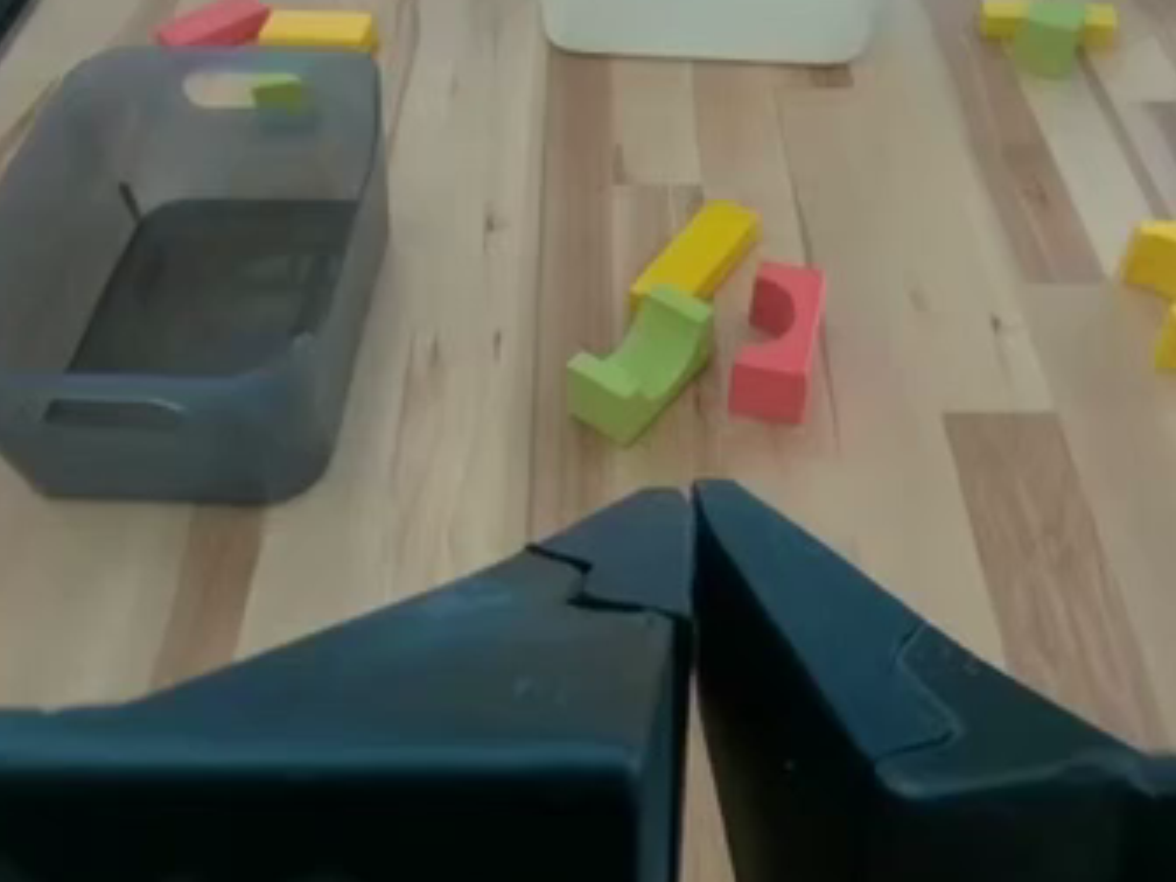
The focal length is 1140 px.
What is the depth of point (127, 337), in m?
0.488
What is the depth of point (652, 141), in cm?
57.6
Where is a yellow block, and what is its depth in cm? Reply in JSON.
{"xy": [1170, 267], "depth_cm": 48.4}
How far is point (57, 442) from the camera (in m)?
0.400
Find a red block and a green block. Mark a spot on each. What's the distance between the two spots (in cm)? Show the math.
Red block: at (771, 362), depth ≈ 43.7 cm
Green block: at (624, 383), depth ≈ 43.5 cm
Gap across the image ≈ 5.7 cm
Depth gap = 43.7 − 43.5 = 0.2 cm
Total distance = √(gap across the image² + depth gap²) = √(5.7² + 0.2²) = 5.7 cm
